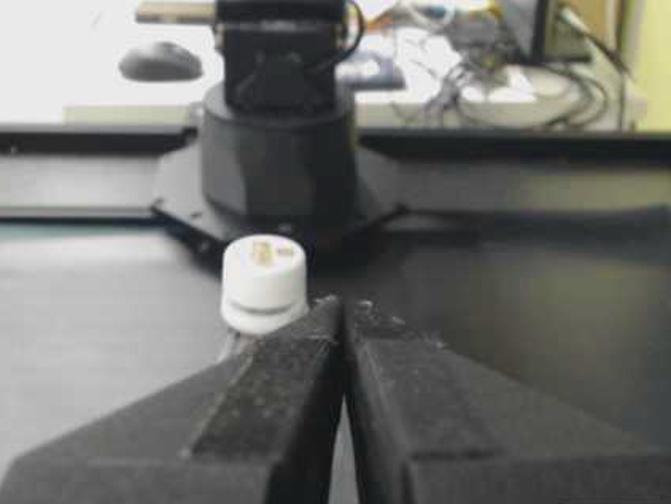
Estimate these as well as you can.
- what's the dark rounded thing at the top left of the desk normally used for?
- moving a computer's cursor
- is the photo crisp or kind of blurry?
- kind of blurry
- So how far is the spot at 382,283 from the cap at 264,283, in m? Round it. Format: JSON
- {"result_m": 0.40}
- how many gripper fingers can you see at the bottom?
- two
- Estimate how far from the lens the cap at 264,283 is. Measure in m. Round it. Format: JSON
- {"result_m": 0.38}
